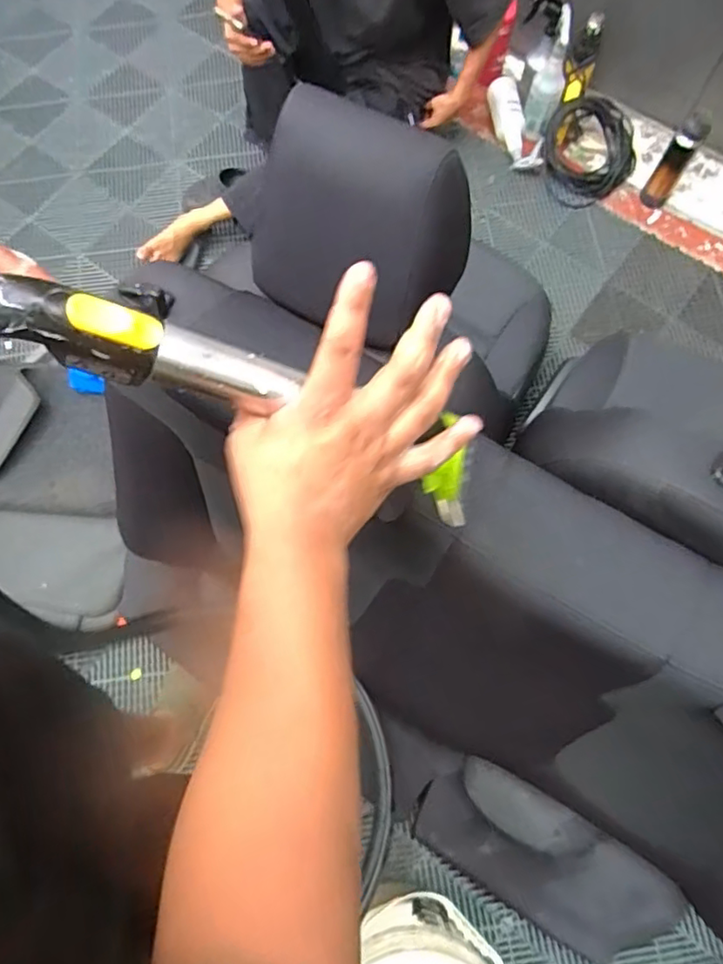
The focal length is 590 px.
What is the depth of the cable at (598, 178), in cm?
161.8
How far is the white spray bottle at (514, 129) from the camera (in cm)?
163.4
